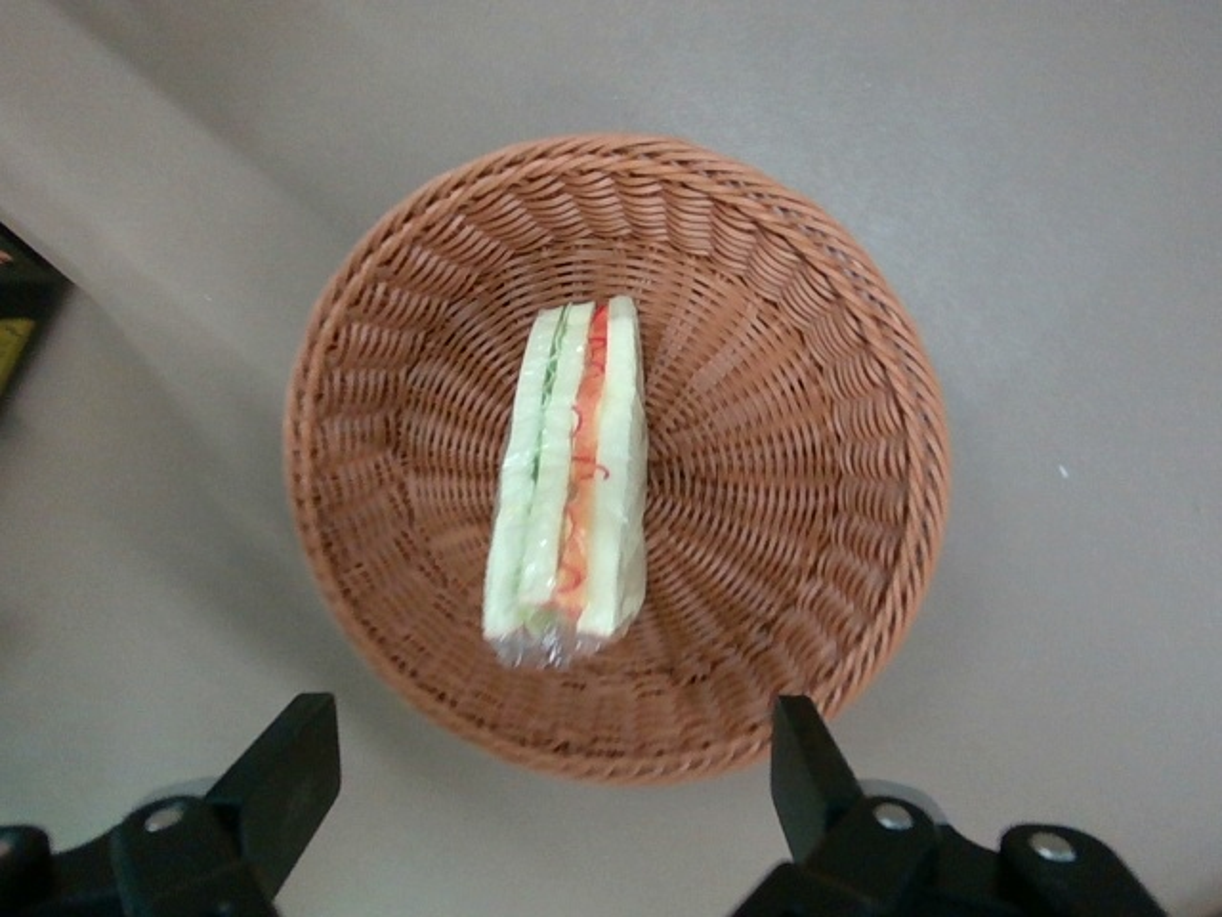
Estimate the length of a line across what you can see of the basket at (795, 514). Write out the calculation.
True size ≈ 28.7 cm
Edge pixels: (338, 620), (892, 296)
Apparent size = √((892 − 338)² + (620 − 296)²) = 642 px
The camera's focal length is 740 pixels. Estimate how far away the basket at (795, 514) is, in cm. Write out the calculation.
Distance from the camera = focal length × true size ÷ apparent size = 740 × 28.7 ÷ 642 = 33.1 cm
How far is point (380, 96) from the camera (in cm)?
34.6
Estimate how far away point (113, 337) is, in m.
0.401
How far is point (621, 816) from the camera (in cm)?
42.9
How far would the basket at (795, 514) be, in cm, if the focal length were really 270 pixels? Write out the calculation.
Distance from the camera = focal length × true size ÷ apparent size = 270 × 28.7 ÷ 642 = 12.1 cm
